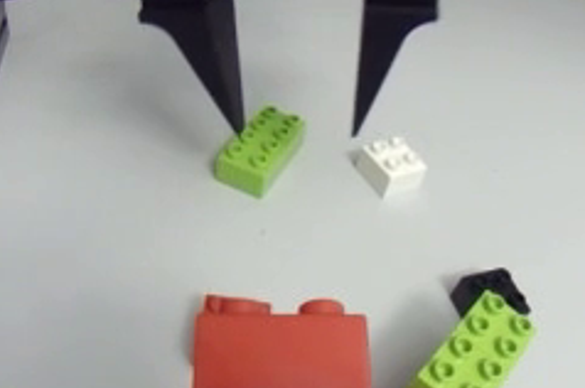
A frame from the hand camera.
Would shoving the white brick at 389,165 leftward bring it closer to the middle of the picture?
yes

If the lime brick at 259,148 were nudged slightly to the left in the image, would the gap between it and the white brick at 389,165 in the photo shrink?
no

